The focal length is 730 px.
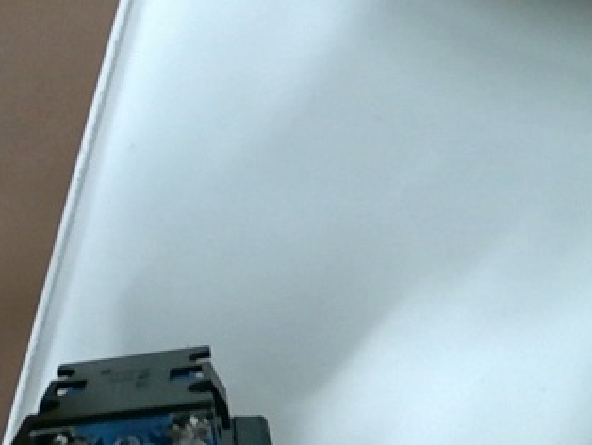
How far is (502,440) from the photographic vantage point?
209 mm

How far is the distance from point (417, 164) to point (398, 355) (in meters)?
0.051

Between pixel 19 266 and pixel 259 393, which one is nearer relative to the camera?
pixel 259 393

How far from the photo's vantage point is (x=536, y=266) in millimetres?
198

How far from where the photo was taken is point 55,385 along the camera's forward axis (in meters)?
0.145

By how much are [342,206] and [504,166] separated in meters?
0.042

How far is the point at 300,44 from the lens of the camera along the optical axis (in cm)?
17.7

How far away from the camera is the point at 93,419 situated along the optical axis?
130 millimetres

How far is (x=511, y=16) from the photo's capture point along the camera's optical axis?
0.182 meters

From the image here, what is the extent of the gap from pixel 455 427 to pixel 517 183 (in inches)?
2.66

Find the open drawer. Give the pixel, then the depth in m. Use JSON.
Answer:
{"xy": [470, 166], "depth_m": 0.190}

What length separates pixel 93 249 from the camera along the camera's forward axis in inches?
6.97

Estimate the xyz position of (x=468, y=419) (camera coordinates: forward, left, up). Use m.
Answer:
(0.206, -0.045, -0.053)

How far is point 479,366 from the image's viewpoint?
0.203 m

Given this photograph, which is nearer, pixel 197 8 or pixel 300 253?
pixel 197 8

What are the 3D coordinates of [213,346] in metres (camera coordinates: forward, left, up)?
(0.193, 0.022, -0.032)

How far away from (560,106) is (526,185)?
21 millimetres

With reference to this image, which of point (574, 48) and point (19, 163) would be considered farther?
point (19, 163)
